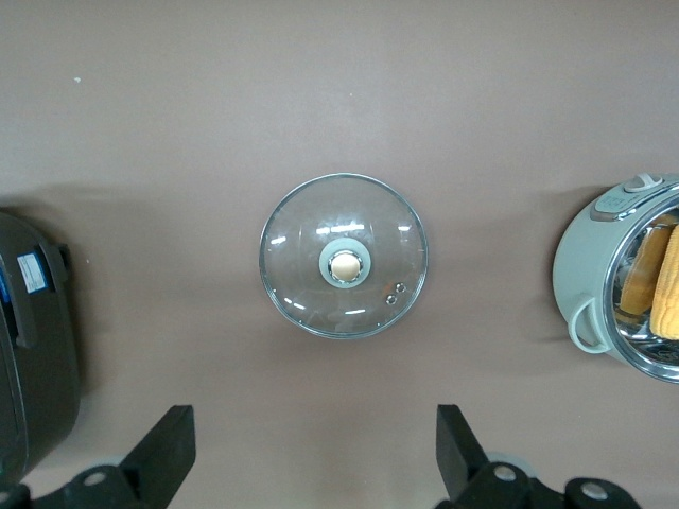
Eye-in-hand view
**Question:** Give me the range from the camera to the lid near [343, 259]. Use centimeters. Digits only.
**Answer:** 53.1

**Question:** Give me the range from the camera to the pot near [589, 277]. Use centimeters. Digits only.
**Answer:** 48.9

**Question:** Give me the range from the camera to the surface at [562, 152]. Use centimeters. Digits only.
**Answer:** 56.5

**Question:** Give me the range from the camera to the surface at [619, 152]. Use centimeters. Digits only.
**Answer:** 56.6

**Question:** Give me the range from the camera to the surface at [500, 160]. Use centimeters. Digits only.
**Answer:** 56.7

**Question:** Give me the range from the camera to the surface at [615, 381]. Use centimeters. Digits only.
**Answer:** 62.8

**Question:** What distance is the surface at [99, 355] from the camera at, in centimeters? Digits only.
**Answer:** 61.3

